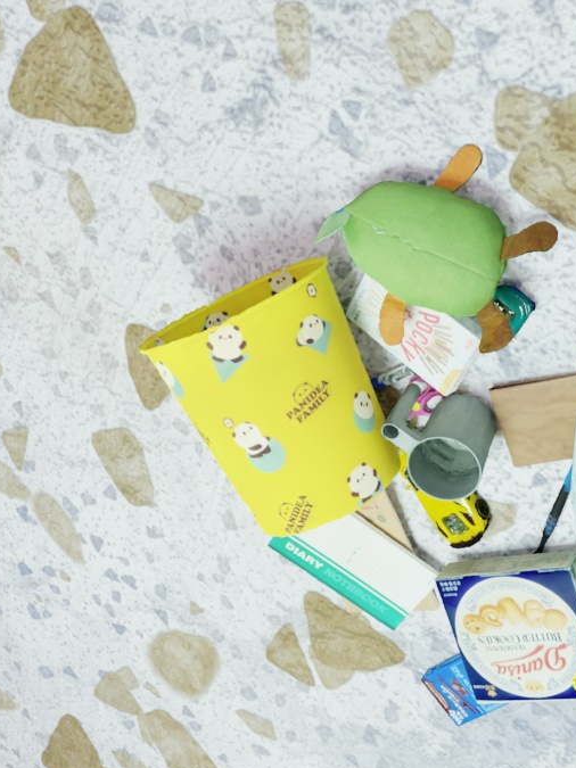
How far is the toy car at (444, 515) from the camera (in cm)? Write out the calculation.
Opposite edges: (399, 471), (490, 523)
Real size ≈ 12.7 cm
Apparent size = √((490 - 399)² + (523 - 471)²) = 105 px
Focal length ≈ 1040 px
Distance = focal length × real size / apparent size = 1040 × 12.7 / 105 = 125.8 cm
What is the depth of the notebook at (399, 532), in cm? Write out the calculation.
Opposite edges: (373, 498), (435, 611)
Real size ≈ 16.7 cm
Apparent size = √((435 - 373)² + (611 - 498)²) = 129 px
Distance = focal length × real size / apparent size = 1040 × 16.7 / 129 = 134.6 cm
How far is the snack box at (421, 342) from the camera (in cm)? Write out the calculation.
Opposite edges: (355, 288), (471, 363)
Real size ≈ 15.5 cm
Apparent size = √((471 - 355)² + (363 - 288)²) = 138 px
Distance = focal length × real size / apparent size = 1040 × 15.5 / 138 = 116.8 cm
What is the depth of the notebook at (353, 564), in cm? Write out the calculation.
Opposite edges: (273, 537), (400, 624)
Real size ≈ 20.1 cm
Apparent size = √((400 - 273)² + (624 - 537)²) = 154 px
Distance = focal length × real size / apparent size = 1040 × 20.1 / 154 = 135.7 cm
